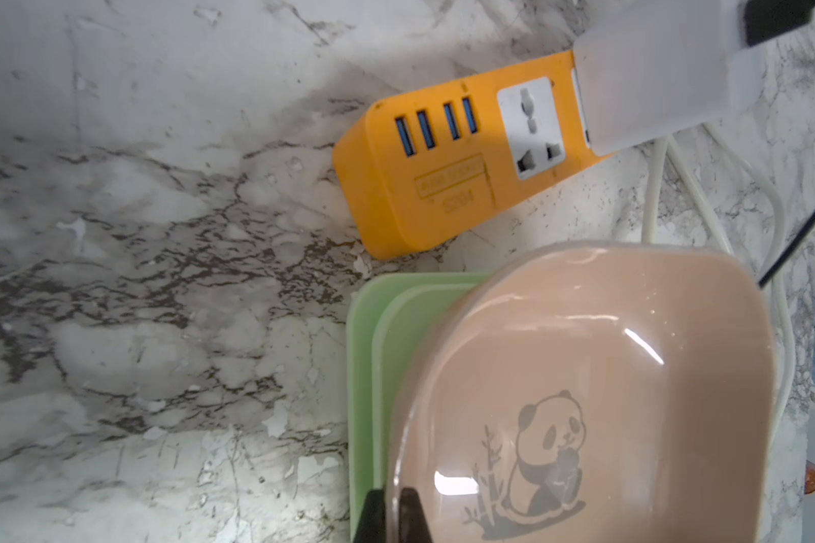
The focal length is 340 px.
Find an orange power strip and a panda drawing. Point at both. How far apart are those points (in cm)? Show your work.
Orange power strip: pixel (451, 149), depth ≈ 12.4 cm
Panda drawing: pixel (546, 475), depth ≈ 13.8 cm
Difference in the image plane ≈ 12.4 cm
Depth difference = 13.8 - 12.4 = 1.4 cm
Distance = sqrt(difference in the image plane^2 + depth difference^2) = sqrt(12.4^2 + 1.4^2) = 12.5 cm
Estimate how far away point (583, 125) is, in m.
0.159
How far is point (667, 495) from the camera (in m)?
0.141
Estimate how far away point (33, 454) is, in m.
0.097
